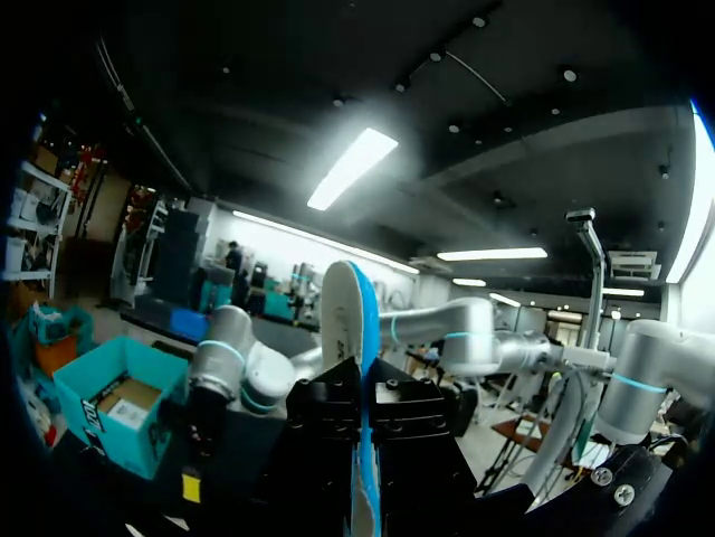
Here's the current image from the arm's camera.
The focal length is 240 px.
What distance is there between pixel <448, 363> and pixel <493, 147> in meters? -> 2.24
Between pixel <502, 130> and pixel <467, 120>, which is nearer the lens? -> pixel <502, 130>
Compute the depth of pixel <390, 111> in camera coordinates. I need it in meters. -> 2.14
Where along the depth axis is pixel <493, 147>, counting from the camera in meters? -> 1.81
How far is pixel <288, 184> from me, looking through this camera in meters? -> 4.80
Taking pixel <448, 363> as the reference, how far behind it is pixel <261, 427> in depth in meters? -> 0.12
